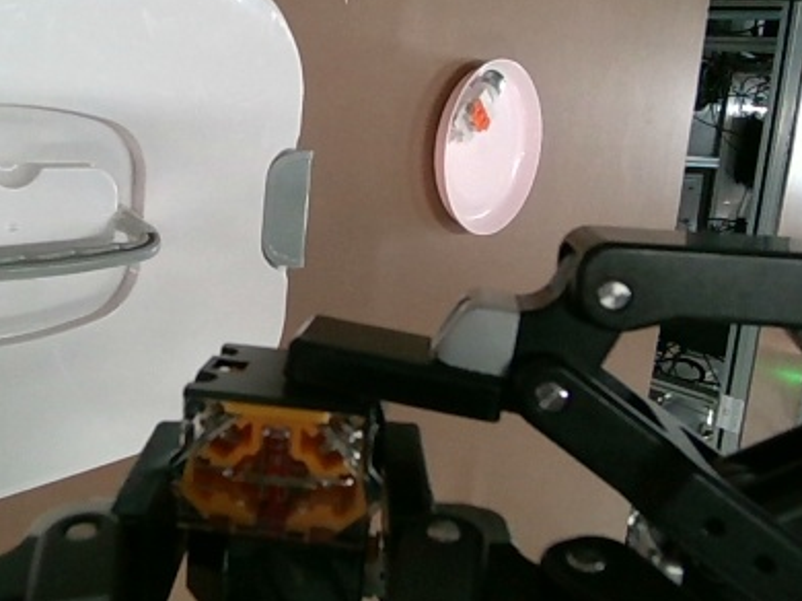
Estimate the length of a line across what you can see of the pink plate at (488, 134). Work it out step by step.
True size: about 18.3 cm
Edges: (481, 234), (495, 59)
Size in pixels = sqrt((495 - 481)^2 + (234 - 59)^2) = 176 px
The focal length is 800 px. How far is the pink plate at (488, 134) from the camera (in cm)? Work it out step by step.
Depth = focal length * true size / size in pixels = 800 * 18.3 / 176 = 83.2 cm
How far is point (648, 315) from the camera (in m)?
0.161
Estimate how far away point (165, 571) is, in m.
0.137
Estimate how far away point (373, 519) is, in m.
0.131
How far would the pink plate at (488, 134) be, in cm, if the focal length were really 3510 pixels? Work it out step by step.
Depth = focal length * true size / size in pixels = 3510 * 18.3 / 176 = 365.0 cm
